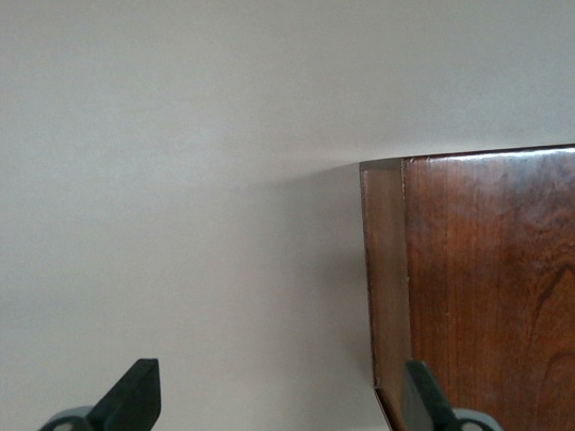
Q: Under 97 centimeters from the camera, the spot at pixel (220, 316)? Write 1 for yes and 0 for no.
A: 1
Q: Under 30 centimeters from the camera, the spot at pixel (153, 153)? Write 1 for yes and 0 for no.
A: 0
Q: Under 100 centimeters from the camera, the spot at pixel (212, 267)? Write 1 for yes and 0 for no.
A: 1
Q: Under 30 centimeters from the camera, the spot at pixel (233, 249)? Write 1 for yes and 0 for no.
A: 0
